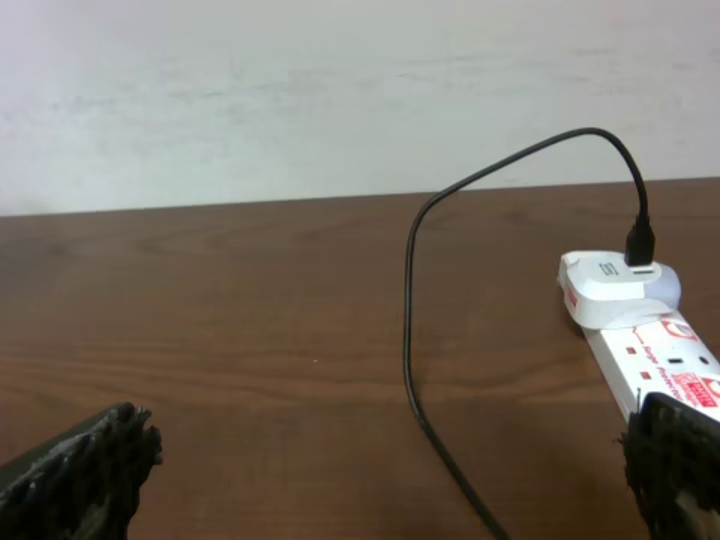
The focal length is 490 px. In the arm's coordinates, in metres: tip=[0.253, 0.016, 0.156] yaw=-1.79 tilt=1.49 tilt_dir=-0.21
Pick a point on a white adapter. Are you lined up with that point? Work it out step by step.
White adapter: at (618, 297)
Going straight down, the gripper lands: below the image
Offset right in the image ~ 0.144 m
Offset up in the image ~ 0.203 m
Image right, in the arm's axes = (cos(yaw), sin(yaw)) = (cos(-1.79), sin(-1.79)) = (-0.217, -0.976)
Image up, in the arm's axes = (-sin(yaw), cos(yaw)) = (0.976, -0.217)
Move = offset right * image right + offset up * image up = 0.144 * (-0.217, -0.976) + 0.203 * (0.976, -0.217) = (0.167, -0.185) m
New position = tip + move = (0.253, 0.016) + (0.167, -0.185) = (0.420, -0.169) m
Length of the move = sqrt(0.167**2 + (-0.185)**2) = 0.249 m
Lined up (within 0.02 m)? 0.249 >= 0.02, so no
